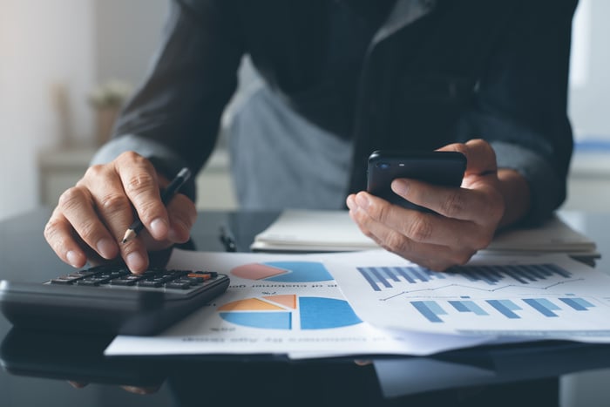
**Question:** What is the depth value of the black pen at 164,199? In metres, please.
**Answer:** Around 0.644 m.

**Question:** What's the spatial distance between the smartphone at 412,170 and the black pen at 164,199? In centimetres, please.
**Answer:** 19.0 cm

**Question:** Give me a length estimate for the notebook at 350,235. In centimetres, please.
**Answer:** 29.4 cm end to end.

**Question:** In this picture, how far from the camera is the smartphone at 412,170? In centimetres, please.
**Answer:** 58.4 cm.

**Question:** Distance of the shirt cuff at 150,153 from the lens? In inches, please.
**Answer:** 31.3 in.

